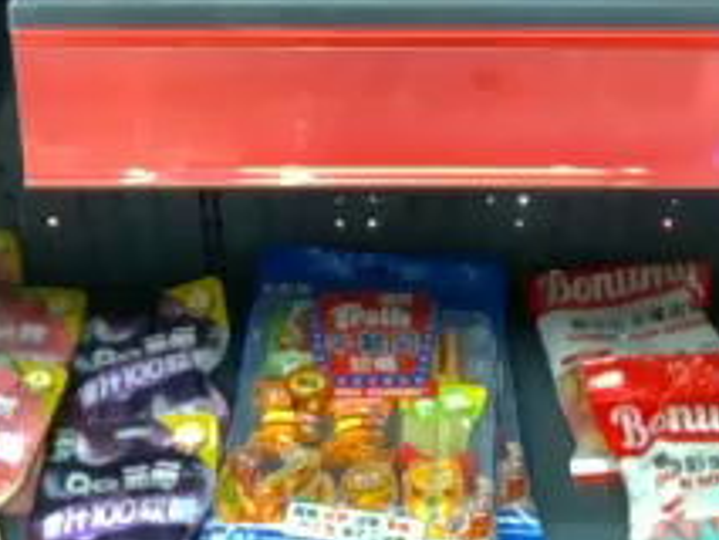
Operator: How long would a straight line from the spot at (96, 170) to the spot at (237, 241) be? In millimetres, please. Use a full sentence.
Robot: The actual distance between the spot at (96, 170) and the spot at (237, 241) is close to 453 millimetres.
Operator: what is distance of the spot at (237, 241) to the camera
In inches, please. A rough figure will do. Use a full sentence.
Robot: From the viewpoint of this photo, the spot at (237, 241) is 29 inches away.
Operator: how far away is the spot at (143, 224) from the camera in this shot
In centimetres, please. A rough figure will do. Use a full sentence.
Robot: Seen from the camera, the spot at (143, 224) lies at a depth of 73 centimetres.
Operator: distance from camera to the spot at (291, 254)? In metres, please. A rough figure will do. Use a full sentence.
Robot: The range from the camera to the spot at (291, 254) is 0.73 metres.
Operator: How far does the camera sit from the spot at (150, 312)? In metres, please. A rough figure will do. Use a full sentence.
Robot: Looking through the camera, the spot at (150, 312) is about 0.74 metres away.
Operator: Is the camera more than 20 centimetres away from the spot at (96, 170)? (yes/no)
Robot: yes
